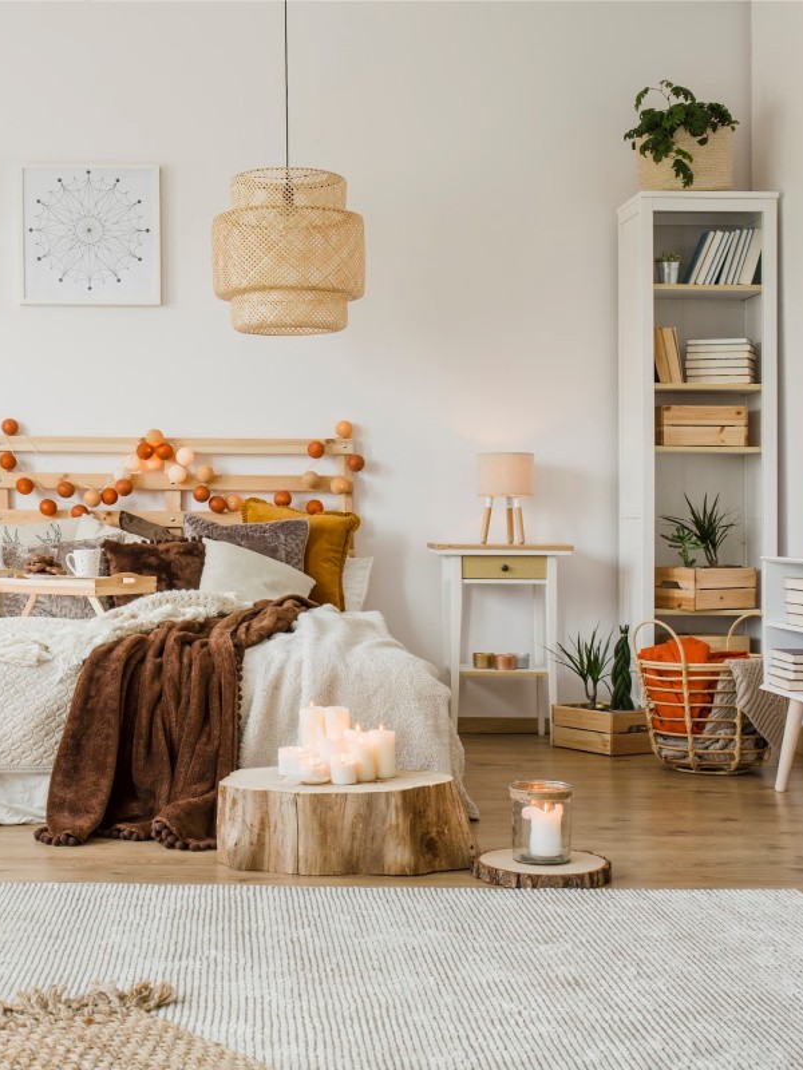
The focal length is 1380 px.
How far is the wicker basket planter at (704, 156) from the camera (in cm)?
550.8
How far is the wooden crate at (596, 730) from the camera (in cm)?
517.6
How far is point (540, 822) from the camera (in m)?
3.156
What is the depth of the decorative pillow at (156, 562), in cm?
509.4
